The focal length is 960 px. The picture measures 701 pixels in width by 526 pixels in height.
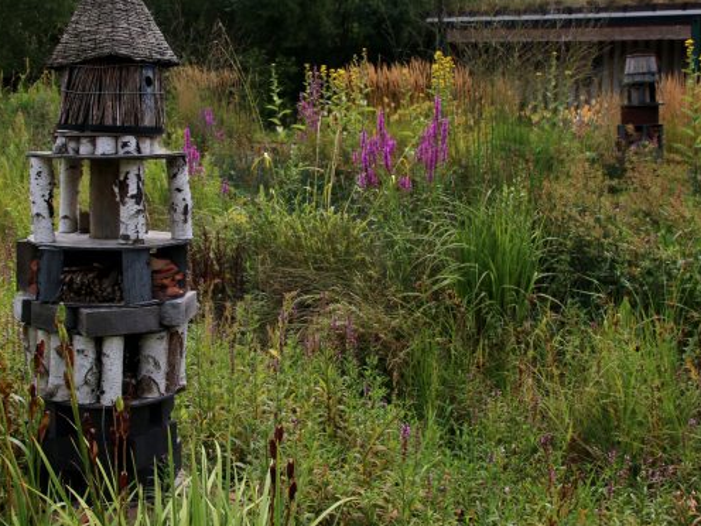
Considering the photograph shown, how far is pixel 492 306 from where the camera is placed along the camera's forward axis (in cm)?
475

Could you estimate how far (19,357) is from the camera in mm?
3847

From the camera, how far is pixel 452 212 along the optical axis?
17.7 feet

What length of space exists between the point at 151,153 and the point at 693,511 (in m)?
2.04

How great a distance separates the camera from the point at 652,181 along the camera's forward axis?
5.57 metres

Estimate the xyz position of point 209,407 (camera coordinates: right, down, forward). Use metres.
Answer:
(-0.51, 0.53, 3.55)

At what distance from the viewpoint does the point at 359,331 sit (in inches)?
174

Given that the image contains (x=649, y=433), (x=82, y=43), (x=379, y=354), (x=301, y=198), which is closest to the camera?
(x=82, y=43)

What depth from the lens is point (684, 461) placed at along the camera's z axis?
3.25 metres

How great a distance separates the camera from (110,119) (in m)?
2.97

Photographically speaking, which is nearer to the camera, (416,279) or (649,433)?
(649,433)

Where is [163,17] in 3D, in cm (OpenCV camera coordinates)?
(-369, -484, 1909)

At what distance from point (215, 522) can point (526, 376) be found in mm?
1877

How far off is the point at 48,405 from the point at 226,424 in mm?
685

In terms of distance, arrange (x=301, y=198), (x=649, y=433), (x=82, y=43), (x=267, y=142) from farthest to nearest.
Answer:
(x=267, y=142), (x=301, y=198), (x=649, y=433), (x=82, y=43)

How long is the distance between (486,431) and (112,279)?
152 centimetres

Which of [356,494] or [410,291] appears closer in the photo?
[356,494]

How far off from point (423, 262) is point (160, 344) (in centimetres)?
215

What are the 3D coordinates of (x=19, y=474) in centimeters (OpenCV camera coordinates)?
(-65, 41, 193)

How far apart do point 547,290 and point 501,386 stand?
89cm

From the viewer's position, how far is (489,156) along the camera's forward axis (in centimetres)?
588

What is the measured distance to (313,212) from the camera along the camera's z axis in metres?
5.93
